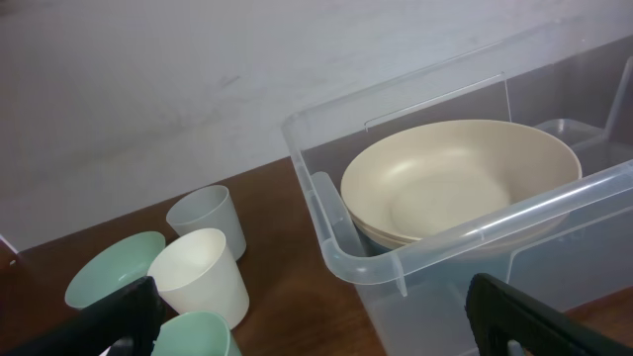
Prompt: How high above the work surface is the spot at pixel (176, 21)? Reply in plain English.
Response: Its height is 0.278m.

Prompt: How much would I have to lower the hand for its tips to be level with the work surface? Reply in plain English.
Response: The drop is 0.178m.

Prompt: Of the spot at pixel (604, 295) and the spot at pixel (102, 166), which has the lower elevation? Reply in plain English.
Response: It's the spot at pixel (604, 295).

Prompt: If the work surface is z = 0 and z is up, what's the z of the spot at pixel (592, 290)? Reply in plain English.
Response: It's 0.017m up.

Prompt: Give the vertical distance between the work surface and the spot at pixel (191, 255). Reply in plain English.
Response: Its height is 0.067m.

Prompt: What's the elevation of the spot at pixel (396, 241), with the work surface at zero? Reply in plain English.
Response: It's 0.075m up.

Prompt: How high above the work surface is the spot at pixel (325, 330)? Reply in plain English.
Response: It's 0.000m up.

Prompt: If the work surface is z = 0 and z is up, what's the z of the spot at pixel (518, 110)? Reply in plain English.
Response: Its height is 0.043m.

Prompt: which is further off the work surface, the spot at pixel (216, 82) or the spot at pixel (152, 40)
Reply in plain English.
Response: It's the spot at pixel (152, 40).

